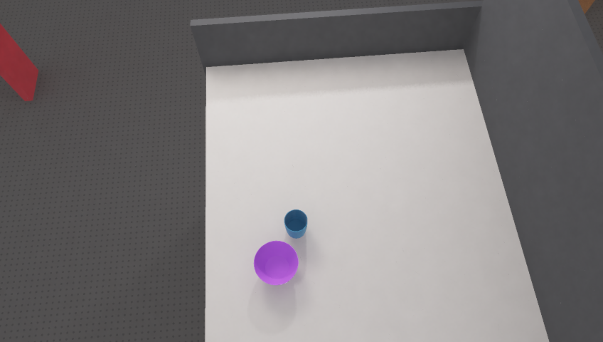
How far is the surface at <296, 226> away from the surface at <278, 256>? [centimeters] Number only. 8.6
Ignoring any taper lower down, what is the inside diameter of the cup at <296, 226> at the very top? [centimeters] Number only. 5.2
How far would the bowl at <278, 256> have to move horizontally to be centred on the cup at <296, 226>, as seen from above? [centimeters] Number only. 10.4
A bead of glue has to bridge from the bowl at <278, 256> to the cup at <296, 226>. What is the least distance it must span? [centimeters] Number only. 2.7
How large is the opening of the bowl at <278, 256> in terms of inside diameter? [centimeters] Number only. 9.8
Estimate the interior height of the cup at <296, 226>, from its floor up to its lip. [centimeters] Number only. 5.9
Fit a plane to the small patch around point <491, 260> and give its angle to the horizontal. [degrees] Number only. 0
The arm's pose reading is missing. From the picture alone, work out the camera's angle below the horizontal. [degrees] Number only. 65
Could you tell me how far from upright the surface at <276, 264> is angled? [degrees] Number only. 90
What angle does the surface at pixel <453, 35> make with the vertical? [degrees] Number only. 0
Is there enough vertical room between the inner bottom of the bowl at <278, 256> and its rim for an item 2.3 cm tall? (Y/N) Y
